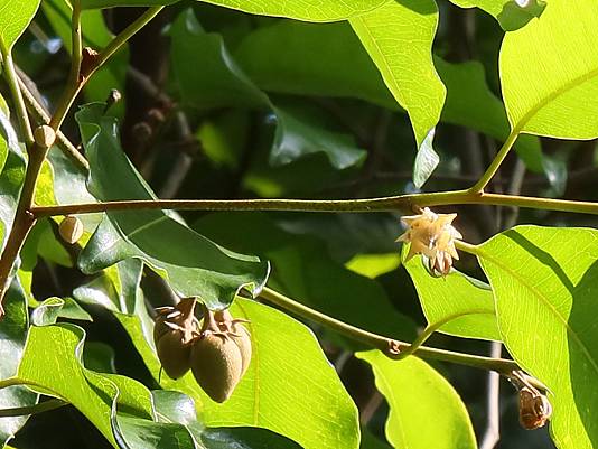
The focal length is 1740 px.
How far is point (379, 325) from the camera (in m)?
0.591
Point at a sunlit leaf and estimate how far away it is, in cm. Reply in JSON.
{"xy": [153, 227], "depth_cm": 39.5}
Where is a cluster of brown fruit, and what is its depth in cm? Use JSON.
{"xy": [203, 347], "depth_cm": 41.4}
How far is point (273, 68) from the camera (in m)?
0.576
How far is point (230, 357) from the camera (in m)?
0.412
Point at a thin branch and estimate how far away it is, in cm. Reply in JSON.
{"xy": [386, 342], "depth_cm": 44.8}
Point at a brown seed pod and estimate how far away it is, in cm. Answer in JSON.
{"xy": [216, 361], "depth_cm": 41.2}
